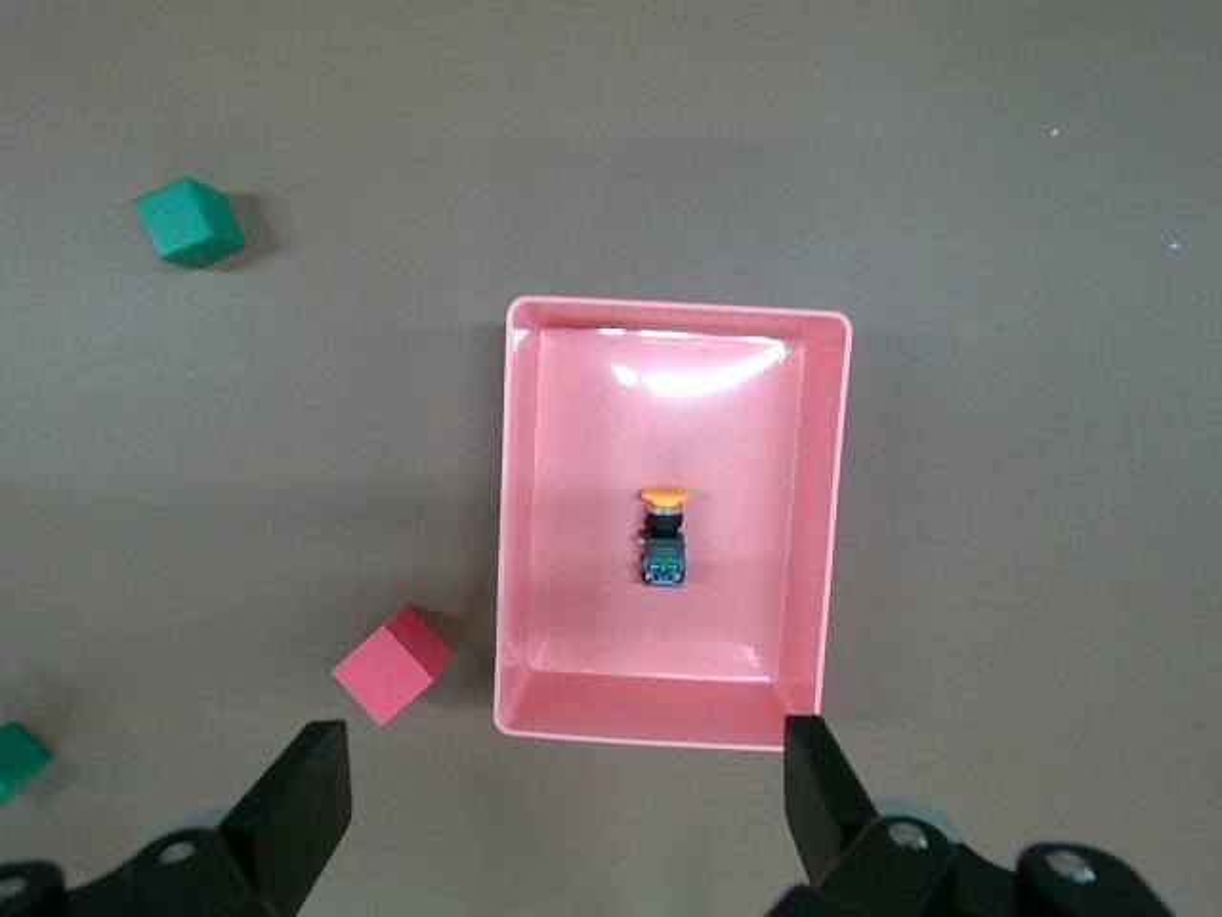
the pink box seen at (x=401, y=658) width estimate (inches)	3
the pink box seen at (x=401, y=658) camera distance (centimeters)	58
